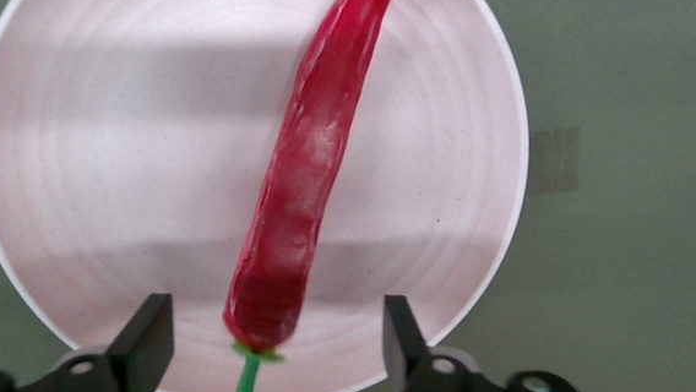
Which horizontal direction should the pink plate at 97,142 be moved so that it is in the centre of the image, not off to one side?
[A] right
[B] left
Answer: A
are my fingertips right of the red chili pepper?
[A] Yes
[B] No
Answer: B
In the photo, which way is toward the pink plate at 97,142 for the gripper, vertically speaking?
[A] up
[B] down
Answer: A
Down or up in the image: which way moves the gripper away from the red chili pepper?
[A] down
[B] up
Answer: A
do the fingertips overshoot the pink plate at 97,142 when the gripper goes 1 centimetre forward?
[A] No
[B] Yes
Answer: A
